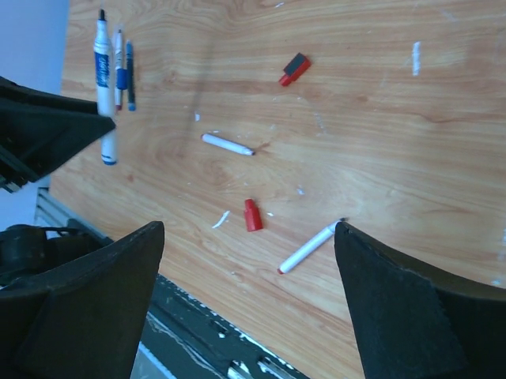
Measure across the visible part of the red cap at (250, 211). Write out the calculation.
Physical size ≈ 3.3 cm
Edges: (247, 199), (255, 230)
Apparent size = √((255 - 247)² + (230 - 199)²) = 32 px
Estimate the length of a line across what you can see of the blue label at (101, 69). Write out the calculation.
Physical size ≈ 2.5 cm
Edges: (101, 54), (101, 86)
Apparent size = 86 - 54 = 32 px
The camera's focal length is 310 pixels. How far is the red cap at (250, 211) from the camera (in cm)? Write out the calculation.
Distance from the camera = focal length · physical size / apparent size = 310 · 3.3 / 32 = 32.0 cm
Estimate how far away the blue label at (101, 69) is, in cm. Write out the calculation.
Distance from the camera = focal length · physical size / apparent size = 310 · 2.5 / 32 = 24.2 cm
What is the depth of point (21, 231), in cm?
46.5
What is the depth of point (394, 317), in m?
0.088
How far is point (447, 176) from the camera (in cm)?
22.2
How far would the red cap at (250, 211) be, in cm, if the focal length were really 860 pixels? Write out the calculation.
Distance from the camera = focal length · physical size / apparent size = 860 · 3.3 / 32 = 88.7 cm
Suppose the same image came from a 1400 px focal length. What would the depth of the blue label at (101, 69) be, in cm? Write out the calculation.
Distance from the camera = focal length · physical size / apparent size = 1400 · 2.5 / 32 = 109.4 cm
